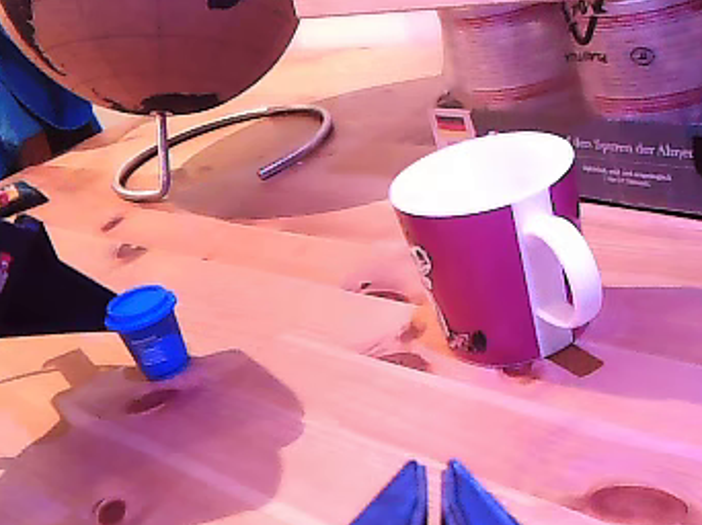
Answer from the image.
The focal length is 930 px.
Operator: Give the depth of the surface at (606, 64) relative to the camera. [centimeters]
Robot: 49.1 cm
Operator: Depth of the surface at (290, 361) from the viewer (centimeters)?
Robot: 48.6 cm
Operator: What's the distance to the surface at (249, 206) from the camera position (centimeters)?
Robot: 70.5 cm
